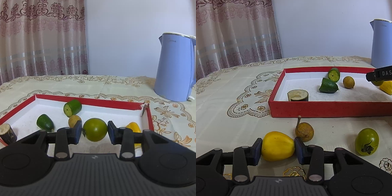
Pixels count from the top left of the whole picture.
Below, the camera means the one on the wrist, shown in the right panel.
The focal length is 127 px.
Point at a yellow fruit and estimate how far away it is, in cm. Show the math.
Pixel: (277, 147)
Edge pixels: (277, 131), (277, 160)
Span in the image = 160 - 131 = 29 px
Actual span ≈ 3.3 cm
Depth = focal length · actual span / span in the image = 127 · 3.3 / 29 = 14.5 cm
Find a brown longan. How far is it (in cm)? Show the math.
Pixel: (304, 131)
Edge pixels: (296, 124), (312, 138)
Span in the image = √((312 - 296)² + (138 - 124)²) = 21 px
Actual span ≈ 2.8 cm
Depth = focal length · actual span / span in the image = 127 · 2.8 / 21 = 16.9 cm
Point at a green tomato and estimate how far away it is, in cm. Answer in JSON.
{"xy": [366, 142], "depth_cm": 11.8}
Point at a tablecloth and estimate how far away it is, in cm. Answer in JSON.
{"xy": [203, 108], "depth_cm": 30.6}
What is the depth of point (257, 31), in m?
1.06
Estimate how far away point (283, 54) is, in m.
1.32
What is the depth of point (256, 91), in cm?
33.8
